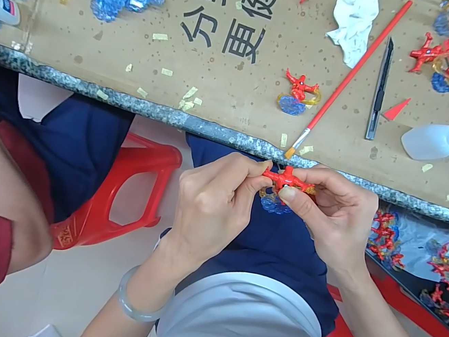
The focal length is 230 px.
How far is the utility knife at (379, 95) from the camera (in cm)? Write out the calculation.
Opposite edges: (392, 39), (368, 140)
Physical size across the view ≈ 14.3 cm
Size in pixels = √((392 - 368)² + (140 - 39)²) = 104 px
Distance from the camera = focal length · physical size / size in pixels = 230 · 14.3 / 104 = 31.6 cm
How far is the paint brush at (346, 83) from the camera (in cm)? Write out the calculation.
Opposite edges: (410, 0), (285, 158)
Physical size across the view ≈ 27.8 cm
Size in pixels = √((410 - 285)² + (158 - 0)²) = 201 px
Distance from the camera = focal length · physical size / size in pixels = 230 · 27.8 / 201 = 31.8 cm
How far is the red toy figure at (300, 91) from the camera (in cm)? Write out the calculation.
Opposite edges: (304, 75), (291, 115)
Physical size across the view ≈ 5.8 cm
Size in pixels = √((304 - 291)² + (115 - 75)²) = 42 px
Distance from the camera = focal length · physical size / size in pixels = 230 · 5.8 / 42 = 31.8 cm
